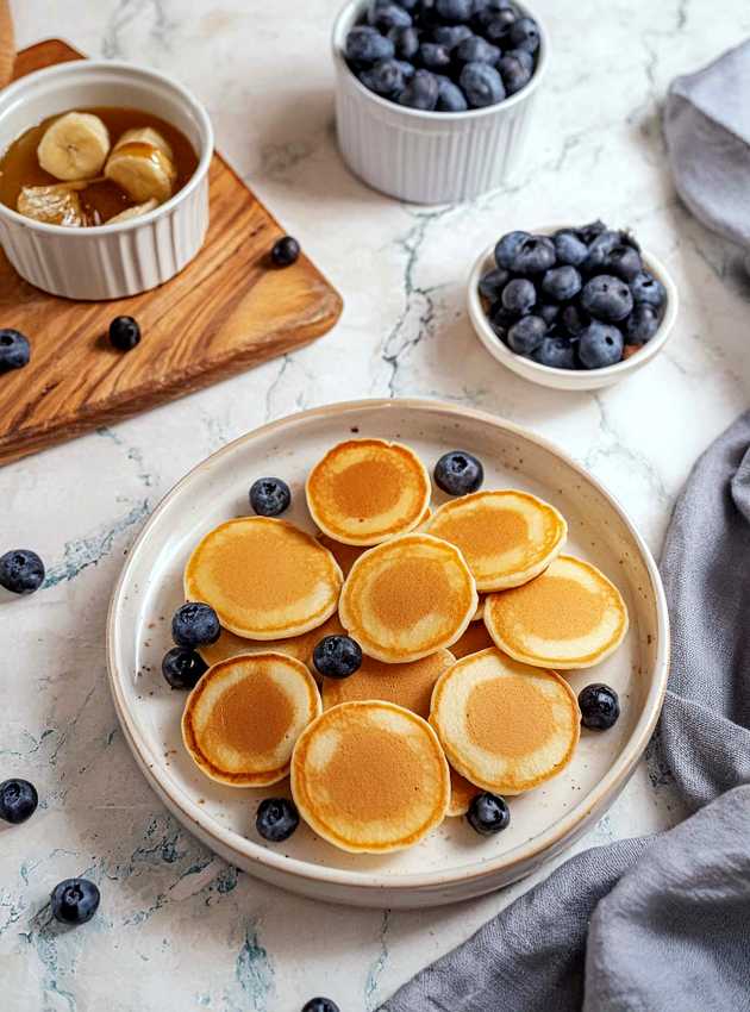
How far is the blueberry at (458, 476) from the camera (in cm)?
63.7
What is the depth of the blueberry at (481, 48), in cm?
71.5
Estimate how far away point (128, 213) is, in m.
0.67
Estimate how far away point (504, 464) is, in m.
0.59
